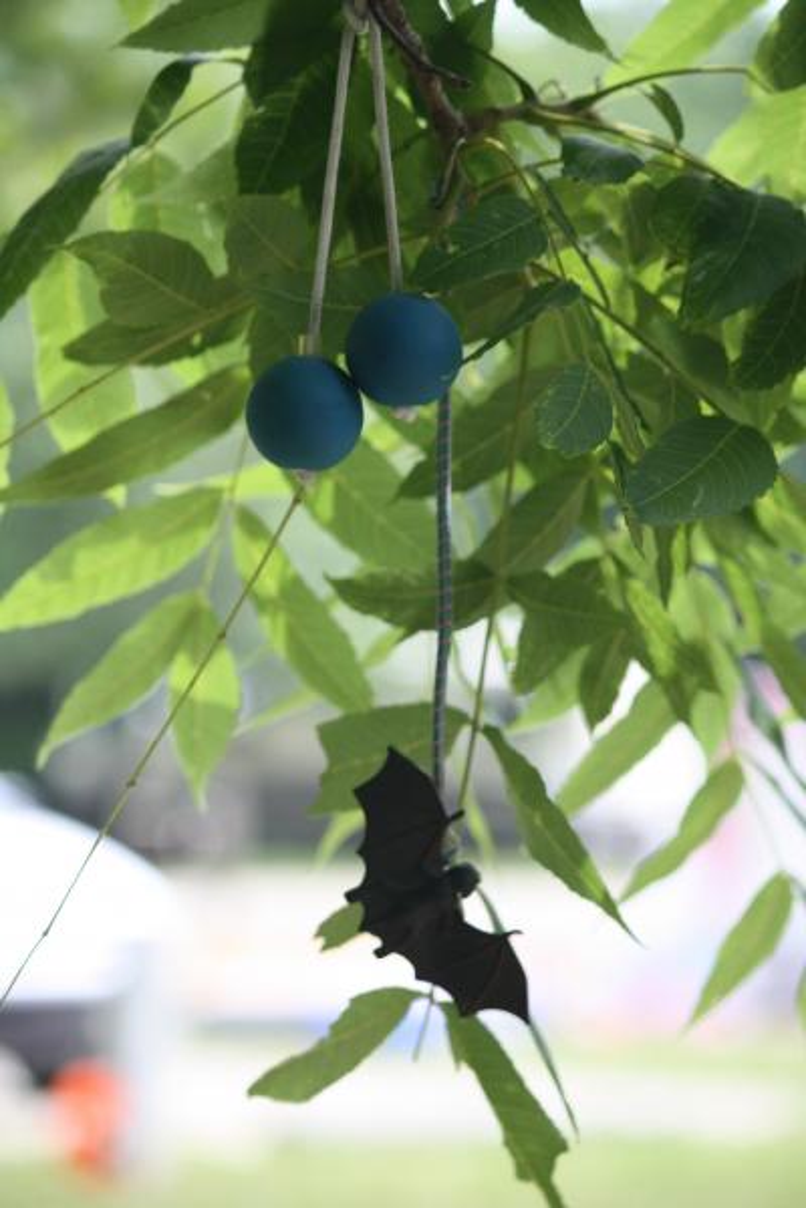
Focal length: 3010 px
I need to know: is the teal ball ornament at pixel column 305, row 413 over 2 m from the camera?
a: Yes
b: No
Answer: b
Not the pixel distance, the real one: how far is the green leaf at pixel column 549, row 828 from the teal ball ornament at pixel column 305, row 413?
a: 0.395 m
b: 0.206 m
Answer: b
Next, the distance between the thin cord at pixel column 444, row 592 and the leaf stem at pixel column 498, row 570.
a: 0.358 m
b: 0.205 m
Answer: b
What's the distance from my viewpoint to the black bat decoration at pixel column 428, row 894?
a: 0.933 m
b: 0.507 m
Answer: a
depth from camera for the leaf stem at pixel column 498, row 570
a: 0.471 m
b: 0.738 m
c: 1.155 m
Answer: c
